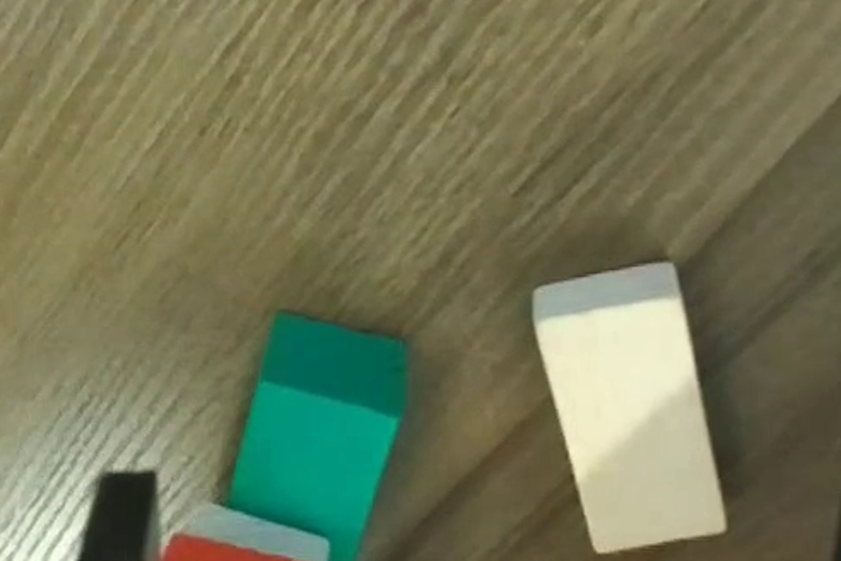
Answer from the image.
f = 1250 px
Is the width of the wooden block seen at (612, 336) under 6 centimeters? Return a boolean.

True

Left or right: in which direction does the wooden block seen at (612, 336) need to move to be horizontally centred, with the camera kept still?

left

